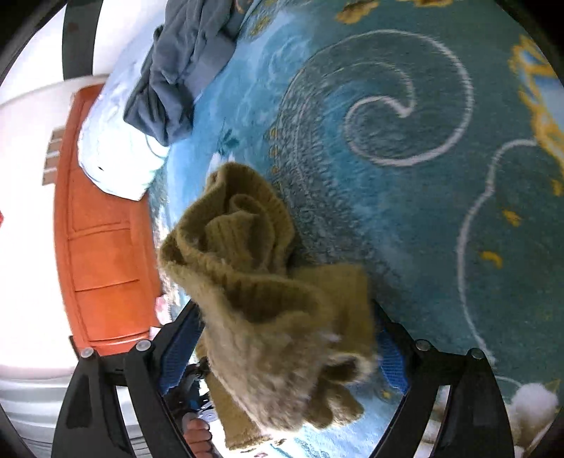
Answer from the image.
Operator: whats closer to the camera the point at (356, 293) or the point at (465, 237)
Robot: point at (465, 237)
Operator: How far into the scene is the point at (371, 195), counting from the camera? Measure in m.
Robot: 0.102
Operator: Which one is closer to the lens, the point at (286, 112) or the point at (441, 313), in this image?
Robot: point at (441, 313)
Operator: What depth does the camera see the point at (436, 92) at? Measure in m.
Robot: 0.060
Operator: Give the depth of the point at (193, 309) relative to the camera. Measure in m.
Robot: 0.092
